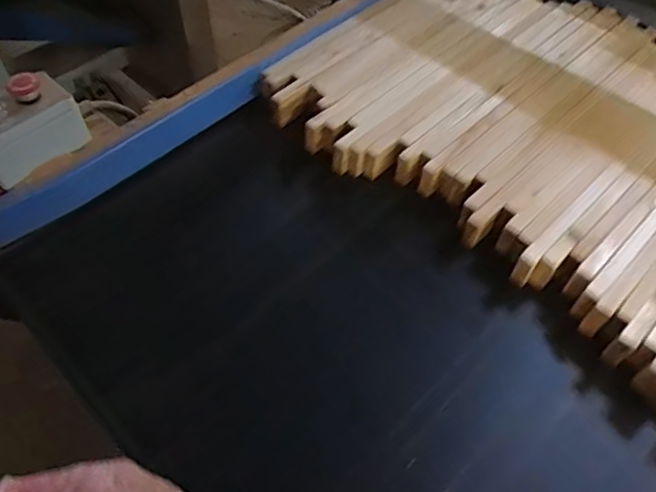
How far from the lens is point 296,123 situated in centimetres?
84.0

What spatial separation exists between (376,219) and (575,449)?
0.353m

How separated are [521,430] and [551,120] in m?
0.434

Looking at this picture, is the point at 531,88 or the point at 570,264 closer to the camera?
the point at 570,264

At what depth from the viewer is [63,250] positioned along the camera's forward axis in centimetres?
71.4

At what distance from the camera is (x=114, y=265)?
27.06 inches

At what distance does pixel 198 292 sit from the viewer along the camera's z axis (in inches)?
26.98

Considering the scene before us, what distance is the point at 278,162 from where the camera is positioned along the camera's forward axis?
2.525ft

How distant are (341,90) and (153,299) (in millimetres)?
394

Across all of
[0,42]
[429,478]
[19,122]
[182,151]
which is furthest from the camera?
[0,42]

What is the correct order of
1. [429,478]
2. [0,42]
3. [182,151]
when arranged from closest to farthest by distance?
1. [429,478]
2. [182,151]
3. [0,42]

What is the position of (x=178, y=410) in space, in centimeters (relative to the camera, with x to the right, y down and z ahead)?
(-15.8, 17.4, 59.4)

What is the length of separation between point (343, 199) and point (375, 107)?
0.144 m

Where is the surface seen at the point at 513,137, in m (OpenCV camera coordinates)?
(0.249, -0.147, 0.772)

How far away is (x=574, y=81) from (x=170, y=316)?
668 mm

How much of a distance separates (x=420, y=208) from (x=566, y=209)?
180 mm

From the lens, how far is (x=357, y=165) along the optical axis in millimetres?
771

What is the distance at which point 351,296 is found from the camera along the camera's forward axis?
0.679 meters

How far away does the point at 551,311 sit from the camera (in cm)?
67.6

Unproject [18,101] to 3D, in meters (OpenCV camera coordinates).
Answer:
(-0.365, -0.171, 0.655)

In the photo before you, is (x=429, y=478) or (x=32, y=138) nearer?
(x=429, y=478)

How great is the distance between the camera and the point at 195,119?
81.5 cm
